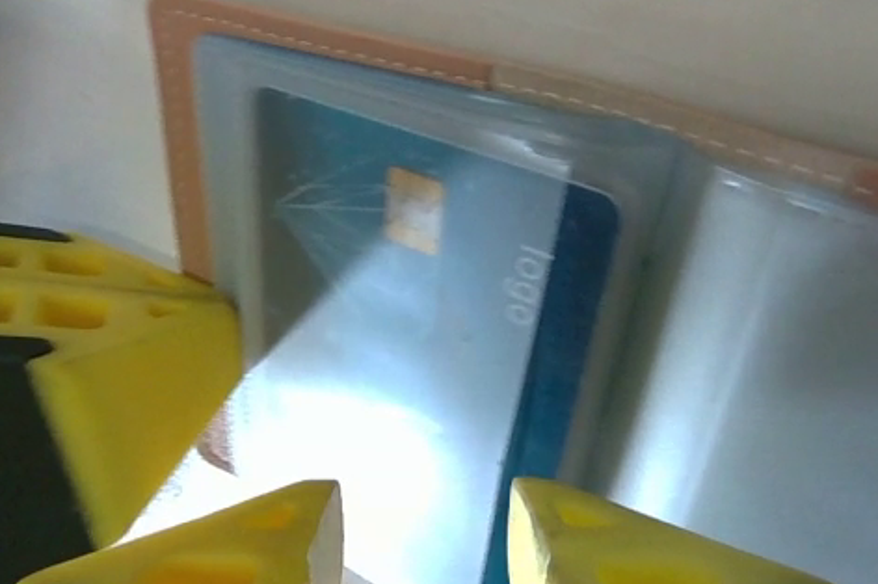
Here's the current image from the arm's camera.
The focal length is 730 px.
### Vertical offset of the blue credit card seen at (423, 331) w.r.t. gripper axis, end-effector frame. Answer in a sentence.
Shift 0.016 metres up to line up.

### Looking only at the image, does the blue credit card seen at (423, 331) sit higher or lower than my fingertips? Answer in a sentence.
The blue credit card seen at (423, 331) is higher in the image.

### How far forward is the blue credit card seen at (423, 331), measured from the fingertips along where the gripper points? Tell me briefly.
0.019 metres more.

